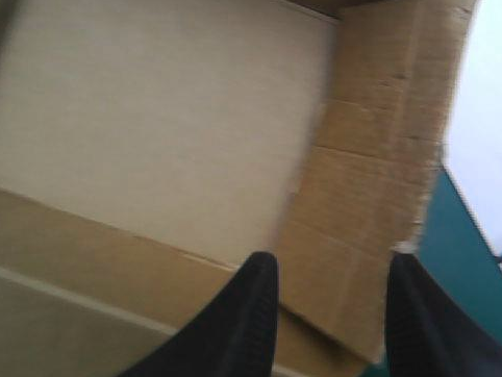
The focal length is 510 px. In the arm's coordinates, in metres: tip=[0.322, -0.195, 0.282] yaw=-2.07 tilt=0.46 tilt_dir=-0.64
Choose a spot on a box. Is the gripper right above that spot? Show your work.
Box: at (197, 117)
Going straight down, the gripper lands at: (304, 236)
Gap right in the picture ≈ -0.065 m
Gap up in the picture ≈ 0.069 m
Picture right, in the arm's axes = (cos(yaw), sin(yaw)) = (cos(-2.07), sin(-2.07)) = (-0.479, -0.878)
Picture up, in the arm's axes = (-sin(yaw), cos(yaw)) = (0.878, -0.479)
Move = gap right × picture right + gap up × picture up = -0.065 × (-0.479, -0.878) + 0.069 × (0.878, -0.479) = (0.092, 0.024) m
Target = tip + move = (0.322, -0.195) + (0.092, 0.024) = (0.414, -0.171) m
Length of the move = √(0.092² + 0.024²) = 0.095 m
Lined up (within 0.02 m)? 0.095 ≥ 0.02, so no
